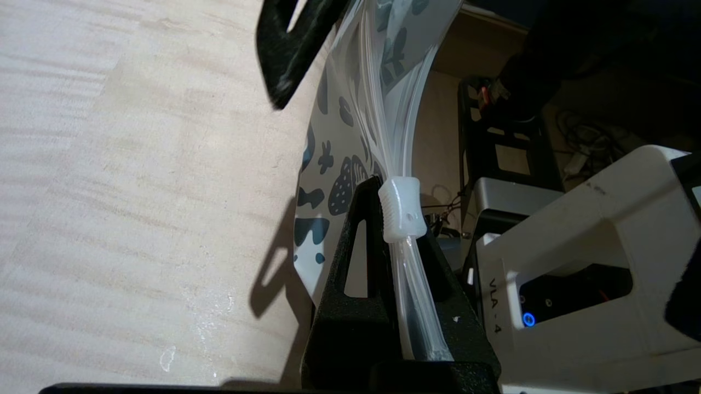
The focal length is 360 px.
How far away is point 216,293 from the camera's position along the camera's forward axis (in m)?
0.16

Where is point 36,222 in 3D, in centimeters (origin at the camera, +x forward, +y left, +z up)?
(15.6, 13.7, -0.8)

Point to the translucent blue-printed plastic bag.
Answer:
[339,164]

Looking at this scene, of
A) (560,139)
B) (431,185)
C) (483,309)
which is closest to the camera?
(483,309)

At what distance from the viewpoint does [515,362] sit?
358mm

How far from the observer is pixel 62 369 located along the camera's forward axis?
135 mm

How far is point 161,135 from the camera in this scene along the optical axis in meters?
0.19

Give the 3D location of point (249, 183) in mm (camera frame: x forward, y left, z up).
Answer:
(195, 55, 12)

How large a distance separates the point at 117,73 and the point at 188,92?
4.0cm

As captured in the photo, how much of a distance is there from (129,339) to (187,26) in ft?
0.65

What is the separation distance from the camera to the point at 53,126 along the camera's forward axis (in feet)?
0.59

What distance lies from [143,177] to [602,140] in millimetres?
1885

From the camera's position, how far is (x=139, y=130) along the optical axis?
191mm

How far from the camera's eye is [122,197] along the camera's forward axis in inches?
6.74

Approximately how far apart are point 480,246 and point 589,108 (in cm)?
157.6

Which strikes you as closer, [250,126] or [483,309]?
[250,126]

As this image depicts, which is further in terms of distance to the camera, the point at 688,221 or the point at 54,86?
the point at 688,221

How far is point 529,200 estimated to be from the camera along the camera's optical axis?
1.616ft
